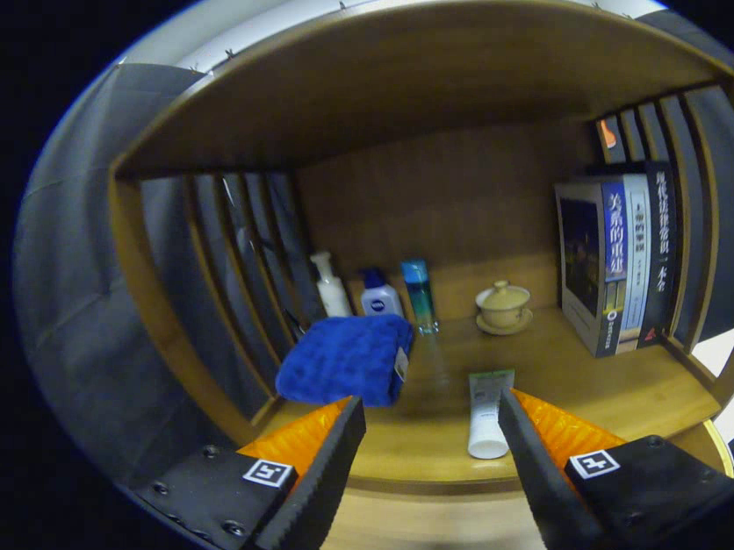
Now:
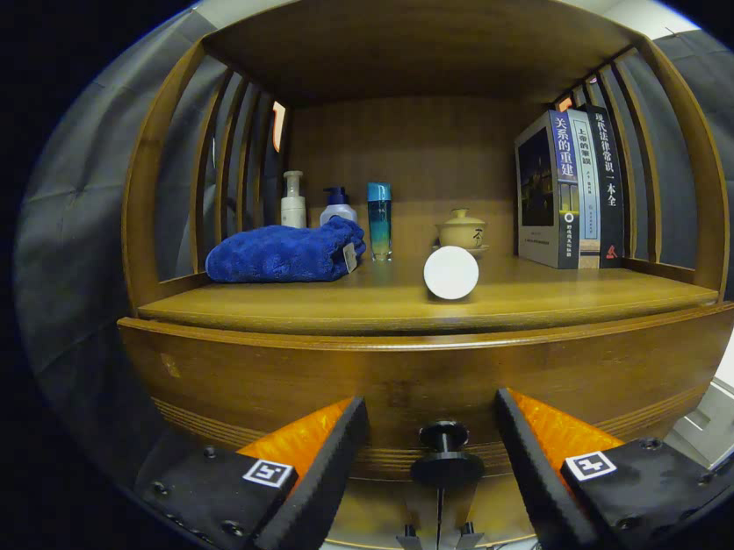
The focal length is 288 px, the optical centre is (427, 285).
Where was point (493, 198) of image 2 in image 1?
[534, 251]
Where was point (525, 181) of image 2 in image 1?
[569, 244]
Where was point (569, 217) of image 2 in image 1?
[612, 315]
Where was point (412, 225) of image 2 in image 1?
[453, 290]
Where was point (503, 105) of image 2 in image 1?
[534, 129]
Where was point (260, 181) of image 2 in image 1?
[287, 271]
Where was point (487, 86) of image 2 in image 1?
[511, 112]
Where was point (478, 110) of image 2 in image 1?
[506, 141]
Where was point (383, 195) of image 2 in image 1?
[420, 276]
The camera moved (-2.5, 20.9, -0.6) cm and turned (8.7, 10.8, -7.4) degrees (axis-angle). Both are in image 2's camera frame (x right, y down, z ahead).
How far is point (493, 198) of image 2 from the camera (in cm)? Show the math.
Match in image 1: (534, 251)
Lens distortion: too large to triangulate
Depth ≈ 50.9 cm
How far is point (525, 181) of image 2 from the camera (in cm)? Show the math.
Match in image 1: (569, 244)
Lens distortion: too large to triangulate
Depth ≈ 42.3 cm
